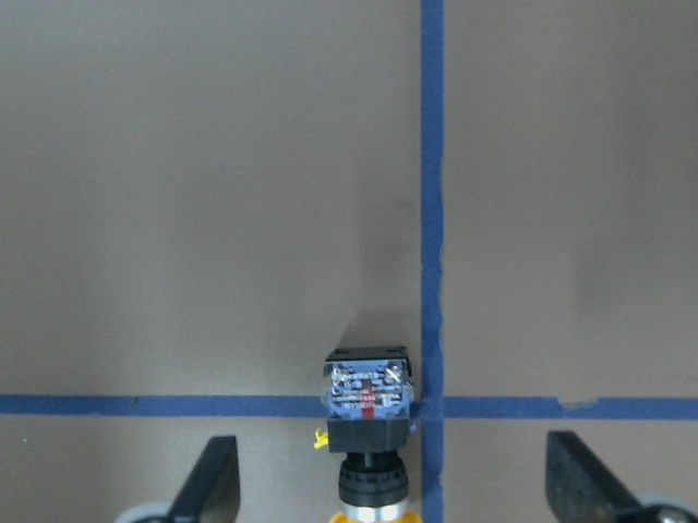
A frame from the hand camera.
From where the picture was taken, pixel (x=168, y=70) is about twenty-three centimetres away.
Measured from the camera, pixel (x=432, y=286) is twenty-two centimetres away.
The 3D distance between pixel (x=593, y=74) and pixel (x=432, y=286) comes to eleven centimetres.
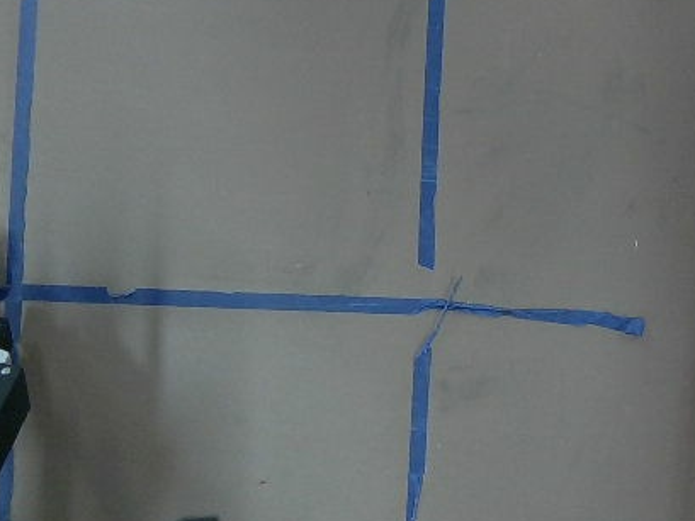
From where the picture was taken, pixel (x=129, y=348) is about forty-eight centimetres away.
Measured from the camera, pixel (x=282, y=38) is forty-seven centimetres away.
The 3D distance between pixel (x=335, y=399) and pixel (x=566, y=443) comes to fourteen centimetres.
